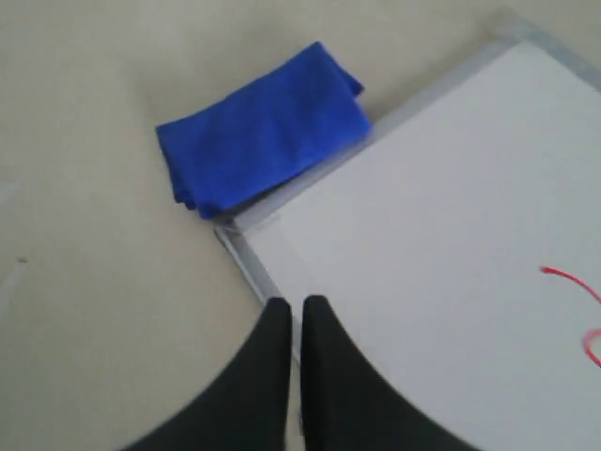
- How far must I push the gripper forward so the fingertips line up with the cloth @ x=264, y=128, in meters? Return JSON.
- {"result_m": 0.231}
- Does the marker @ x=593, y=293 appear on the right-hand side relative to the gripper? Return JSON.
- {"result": true}
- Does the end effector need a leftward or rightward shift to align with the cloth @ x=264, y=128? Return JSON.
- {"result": "left"}
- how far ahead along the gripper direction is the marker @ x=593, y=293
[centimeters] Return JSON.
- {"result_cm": 14.3}
